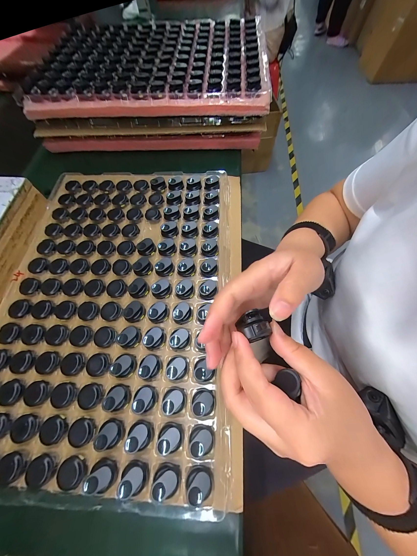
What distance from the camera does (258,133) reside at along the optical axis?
0.409 meters

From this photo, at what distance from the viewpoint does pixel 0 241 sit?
30.9 cm

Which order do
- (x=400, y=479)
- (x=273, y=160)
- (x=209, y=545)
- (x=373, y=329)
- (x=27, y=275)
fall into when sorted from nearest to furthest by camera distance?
1. (x=400, y=479)
2. (x=373, y=329)
3. (x=209, y=545)
4. (x=27, y=275)
5. (x=273, y=160)

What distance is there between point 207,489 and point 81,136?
636mm

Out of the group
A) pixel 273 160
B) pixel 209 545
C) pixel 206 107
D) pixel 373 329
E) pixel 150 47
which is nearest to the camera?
pixel 373 329

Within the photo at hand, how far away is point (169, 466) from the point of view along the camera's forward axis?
217 mm

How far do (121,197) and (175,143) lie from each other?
7.02 inches

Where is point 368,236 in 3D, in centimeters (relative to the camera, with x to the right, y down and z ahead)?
(18.5, -4.8, 22.5)

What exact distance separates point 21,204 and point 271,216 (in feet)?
3.895

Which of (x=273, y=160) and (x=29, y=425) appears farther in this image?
(x=273, y=160)

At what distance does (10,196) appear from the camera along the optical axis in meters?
0.323

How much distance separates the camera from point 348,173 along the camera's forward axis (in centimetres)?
181.8

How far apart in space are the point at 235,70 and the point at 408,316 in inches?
19.18

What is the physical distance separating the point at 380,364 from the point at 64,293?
1.388 feet

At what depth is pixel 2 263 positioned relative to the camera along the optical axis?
1.024ft

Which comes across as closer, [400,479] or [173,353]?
[400,479]

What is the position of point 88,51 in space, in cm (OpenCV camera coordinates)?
(-26.9, -50.9, 43.6)

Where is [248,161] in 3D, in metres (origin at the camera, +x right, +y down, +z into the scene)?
(0.257, -0.747, 1.250)

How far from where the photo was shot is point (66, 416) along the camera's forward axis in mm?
243

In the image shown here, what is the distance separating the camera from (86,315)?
0.963 feet

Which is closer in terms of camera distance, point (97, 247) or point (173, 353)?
point (173, 353)

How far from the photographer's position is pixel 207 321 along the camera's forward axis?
146 mm

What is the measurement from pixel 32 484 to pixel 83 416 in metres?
0.076
